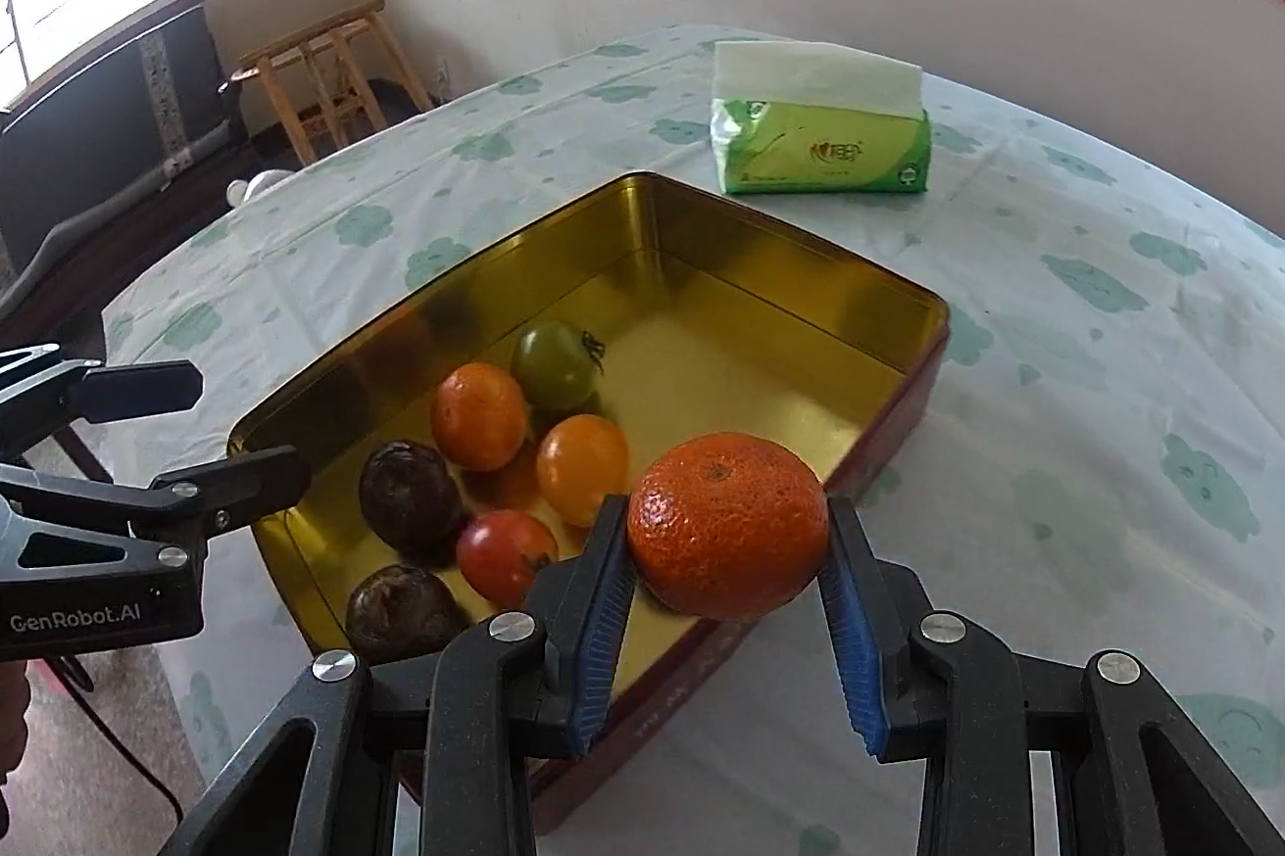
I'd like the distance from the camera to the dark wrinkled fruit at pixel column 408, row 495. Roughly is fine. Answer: 7in
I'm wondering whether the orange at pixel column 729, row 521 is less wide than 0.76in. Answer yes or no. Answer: no
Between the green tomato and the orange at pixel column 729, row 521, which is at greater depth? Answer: the green tomato
